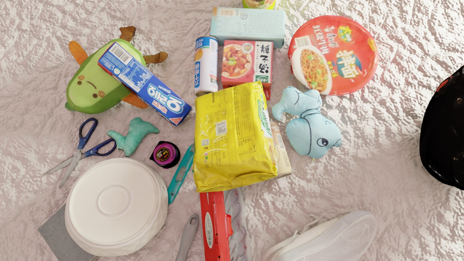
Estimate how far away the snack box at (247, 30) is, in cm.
78.1
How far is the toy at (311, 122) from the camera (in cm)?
70.4
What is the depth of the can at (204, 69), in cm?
75.9
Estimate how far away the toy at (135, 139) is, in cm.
73.8
